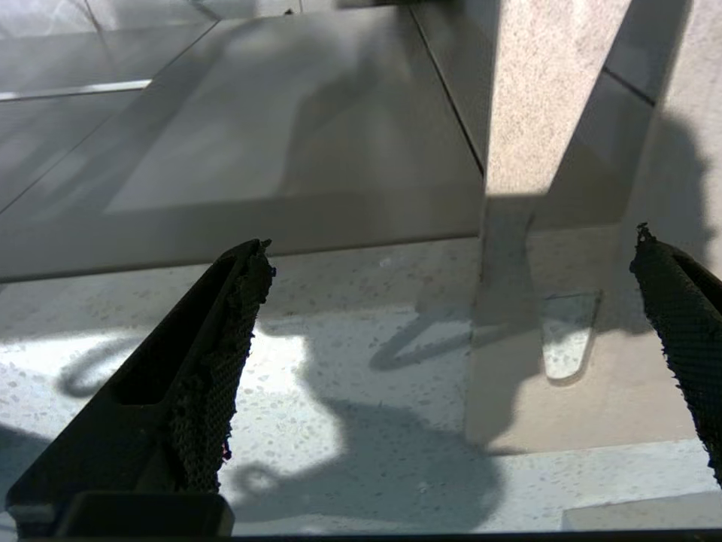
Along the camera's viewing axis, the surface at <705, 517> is 9.7 inches out.
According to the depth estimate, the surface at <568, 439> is 8.4 inches from the camera.
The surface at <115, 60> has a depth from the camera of 23.5 inches.
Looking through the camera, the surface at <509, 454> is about 8.7 inches away.
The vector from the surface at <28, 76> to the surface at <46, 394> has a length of 20.5 inches.
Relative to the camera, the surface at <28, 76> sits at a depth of 22.6 inches.
